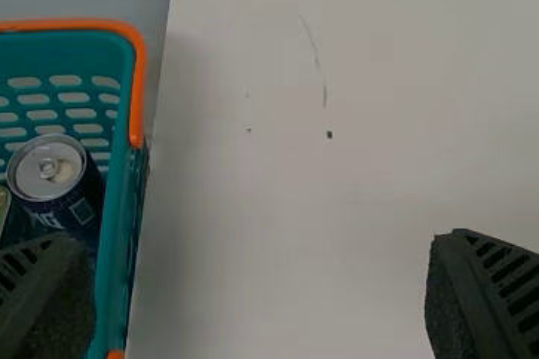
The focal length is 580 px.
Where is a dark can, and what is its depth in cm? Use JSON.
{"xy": [55, 178], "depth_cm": 39.1}
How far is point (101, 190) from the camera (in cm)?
41.5
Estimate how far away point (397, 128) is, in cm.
42.1
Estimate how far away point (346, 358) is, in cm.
34.0
